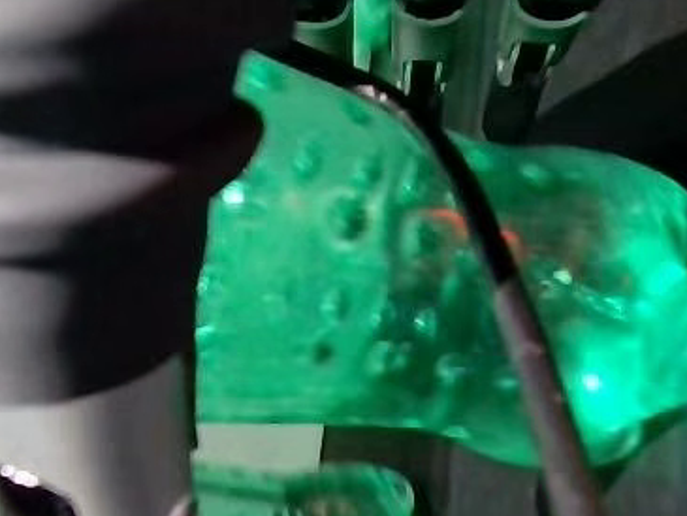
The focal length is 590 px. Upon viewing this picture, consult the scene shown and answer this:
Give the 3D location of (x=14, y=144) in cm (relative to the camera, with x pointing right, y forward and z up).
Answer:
(-2.8, 5.0, 1.0)

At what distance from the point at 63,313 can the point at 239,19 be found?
3.3 cm

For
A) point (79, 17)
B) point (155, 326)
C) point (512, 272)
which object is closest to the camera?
point (79, 17)

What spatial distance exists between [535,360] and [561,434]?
0.01 meters

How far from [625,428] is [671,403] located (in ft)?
0.04

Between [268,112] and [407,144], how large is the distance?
2.6cm

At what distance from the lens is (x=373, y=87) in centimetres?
11.7

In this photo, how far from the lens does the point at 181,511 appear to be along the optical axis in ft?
0.28

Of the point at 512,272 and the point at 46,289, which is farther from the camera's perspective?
the point at 512,272

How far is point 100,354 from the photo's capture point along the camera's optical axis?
0.06 metres

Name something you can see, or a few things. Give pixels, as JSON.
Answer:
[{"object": "green bottle", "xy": [454, 300]}]

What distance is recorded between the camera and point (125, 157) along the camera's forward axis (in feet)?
0.17

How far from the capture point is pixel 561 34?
0.397ft

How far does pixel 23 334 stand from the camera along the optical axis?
0.06m

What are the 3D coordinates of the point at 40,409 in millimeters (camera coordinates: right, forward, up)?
(-34, 66, -17)

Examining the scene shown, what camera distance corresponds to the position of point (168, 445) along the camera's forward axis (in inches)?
3.01

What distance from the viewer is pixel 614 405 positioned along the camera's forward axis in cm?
12.5
